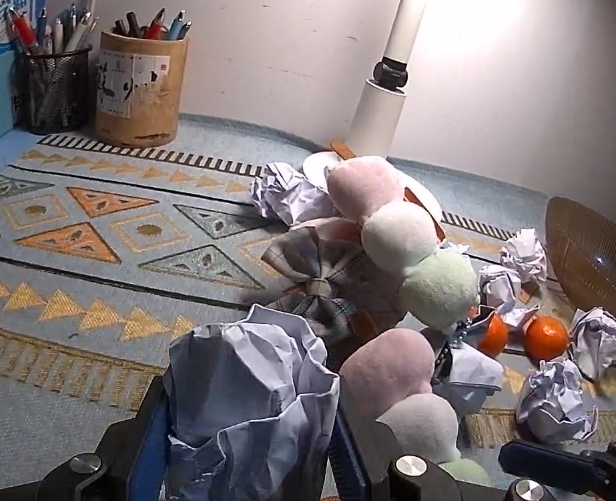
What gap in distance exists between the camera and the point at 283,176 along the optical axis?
1.051ft

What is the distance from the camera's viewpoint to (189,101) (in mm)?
465

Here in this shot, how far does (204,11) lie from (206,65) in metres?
0.068

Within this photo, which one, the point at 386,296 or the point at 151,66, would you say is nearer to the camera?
the point at 386,296

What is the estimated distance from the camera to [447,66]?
17.83 inches

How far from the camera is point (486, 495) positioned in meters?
0.071

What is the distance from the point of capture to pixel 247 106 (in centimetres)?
47.4

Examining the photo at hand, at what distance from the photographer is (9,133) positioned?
1.224 ft

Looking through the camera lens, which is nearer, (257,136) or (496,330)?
(496,330)

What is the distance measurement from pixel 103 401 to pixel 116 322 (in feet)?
0.180

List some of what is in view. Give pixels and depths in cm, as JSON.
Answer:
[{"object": "crumpled paper ball", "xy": [247, 423], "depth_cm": 8.9}]

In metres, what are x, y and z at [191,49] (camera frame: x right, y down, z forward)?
(-0.128, -0.239, 0.429)

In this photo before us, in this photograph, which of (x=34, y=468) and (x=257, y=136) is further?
(x=257, y=136)

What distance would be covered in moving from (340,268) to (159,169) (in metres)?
0.232

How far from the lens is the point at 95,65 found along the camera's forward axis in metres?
0.398

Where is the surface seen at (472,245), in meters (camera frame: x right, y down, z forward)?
(0.180, -0.008, 0.425)

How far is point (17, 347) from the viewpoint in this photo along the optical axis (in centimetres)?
17.8
